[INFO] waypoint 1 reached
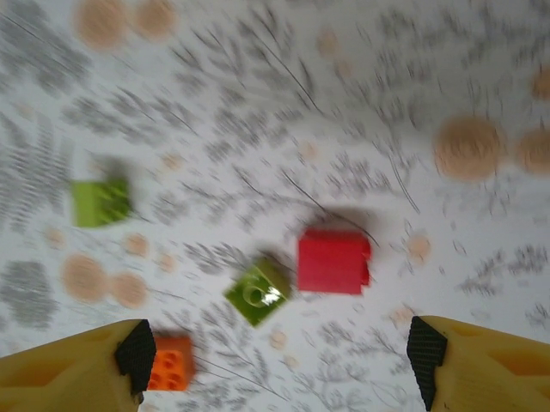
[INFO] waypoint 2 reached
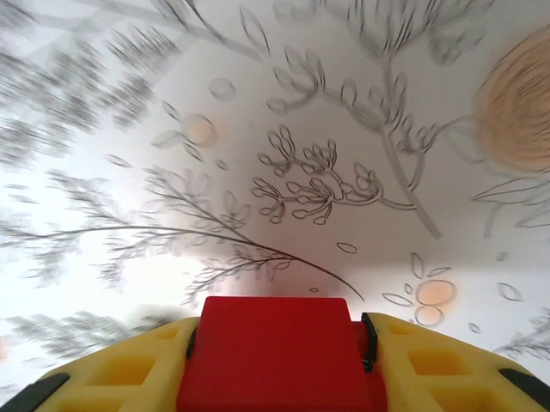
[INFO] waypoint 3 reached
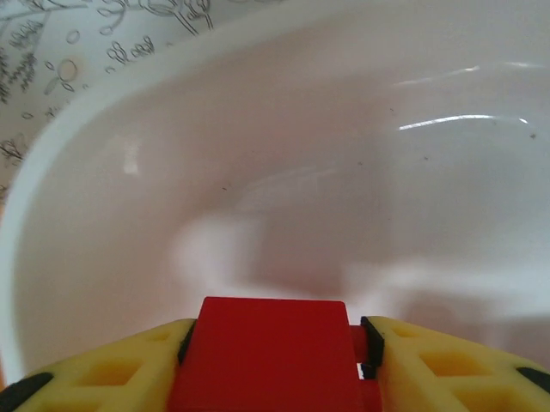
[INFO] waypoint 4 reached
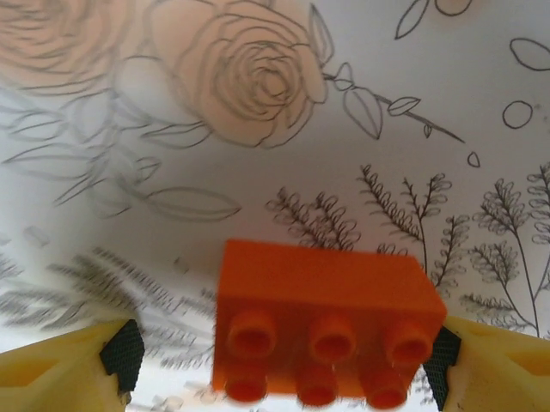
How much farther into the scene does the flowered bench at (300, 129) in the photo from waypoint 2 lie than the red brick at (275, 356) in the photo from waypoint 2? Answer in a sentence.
The flowered bench at (300, 129) in the photo from waypoint 2 is more remote from the camera than the red brick at (275, 356) in the photo from waypoint 2 by 0.021 m.
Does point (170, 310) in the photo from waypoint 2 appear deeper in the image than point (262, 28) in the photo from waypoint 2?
yes
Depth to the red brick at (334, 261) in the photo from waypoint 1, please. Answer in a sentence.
The distance from the camera to the red brick at (334, 261) in the photo from waypoint 1 comes out to 0.192 m.
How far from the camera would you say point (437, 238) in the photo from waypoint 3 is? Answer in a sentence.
The range from the camera to point (437, 238) in the photo from waypoint 3 is 0.110 m.
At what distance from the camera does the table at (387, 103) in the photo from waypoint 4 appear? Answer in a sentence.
From where the picture was taken, the table at (387, 103) in the photo from waypoint 4 is about 0.067 m away.
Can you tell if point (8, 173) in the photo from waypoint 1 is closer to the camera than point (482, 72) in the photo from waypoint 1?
no
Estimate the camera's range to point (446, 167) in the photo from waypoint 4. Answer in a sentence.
Seen from the camera, point (446, 167) in the photo from waypoint 4 lies at a depth of 0.074 m.
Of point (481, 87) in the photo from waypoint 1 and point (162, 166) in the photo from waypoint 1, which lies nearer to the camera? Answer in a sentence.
From the camera's viewpoint, the closer of point (481, 87) in the photo from waypoint 1 and point (162, 166) in the photo from waypoint 1 is point (481, 87) in the photo from waypoint 1.
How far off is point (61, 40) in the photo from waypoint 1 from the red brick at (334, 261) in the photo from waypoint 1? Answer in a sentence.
The vector from the red brick at (334, 261) in the photo from waypoint 1 to point (61, 40) in the photo from waypoint 1 has a length of 0.250 m.
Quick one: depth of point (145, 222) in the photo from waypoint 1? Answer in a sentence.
The distance from the camera to point (145, 222) in the photo from waypoint 1 is 0.248 m.
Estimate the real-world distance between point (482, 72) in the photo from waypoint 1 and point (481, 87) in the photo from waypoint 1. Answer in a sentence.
The direct distance between point (482, 72) in the photo from waypoint 1 and point (481, 87) in the photo from waypoint 1 works out to 0.009 m.
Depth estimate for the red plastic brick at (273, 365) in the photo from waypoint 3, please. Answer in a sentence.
From the lens, the red plastic brick at (273, 365) in the photo from waypoint 3 is about 0.071 m away.
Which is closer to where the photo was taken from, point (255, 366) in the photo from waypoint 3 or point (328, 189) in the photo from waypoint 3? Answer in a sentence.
In the comparison between point (255, 366) in the photo from waypoint 3 and point (328, 189) in the photo from waypoint 3, the closer to the camera is point (255, 366) in the photo from waypoint 3.
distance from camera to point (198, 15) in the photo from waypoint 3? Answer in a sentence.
The camera is separated from point (198, 15) in the photo from waypoint 3 by 0.126 m.
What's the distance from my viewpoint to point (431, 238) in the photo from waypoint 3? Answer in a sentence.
From the lens, point (431, 238) in the photo from waypoint 3 is about 0.110 m away.
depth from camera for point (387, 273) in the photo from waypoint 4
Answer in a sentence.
From where the picture was taken, point (387, 273) in the photo from waypoint 4 is about 0.078 m away.
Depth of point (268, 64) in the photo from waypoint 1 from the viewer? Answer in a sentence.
Relative to the camera, point (268, 64) in the photo from waypoint 1 sits at a depth of 0.216 m.
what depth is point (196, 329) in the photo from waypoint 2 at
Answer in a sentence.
The estimated depth of point (196, 329) in the photo from waypoint 2 from the camera is 0.087 m.
